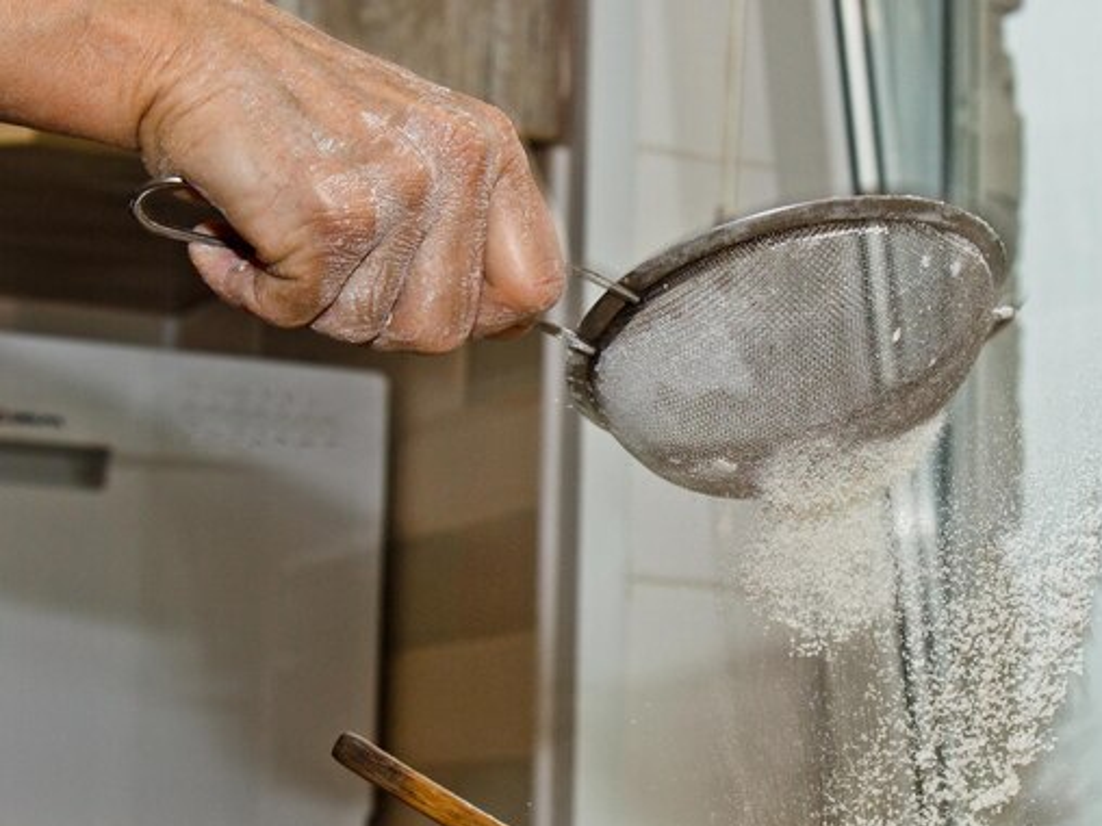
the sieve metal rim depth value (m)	1.17
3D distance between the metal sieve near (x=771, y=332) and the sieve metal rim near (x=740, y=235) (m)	0.07
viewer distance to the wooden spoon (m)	1.06
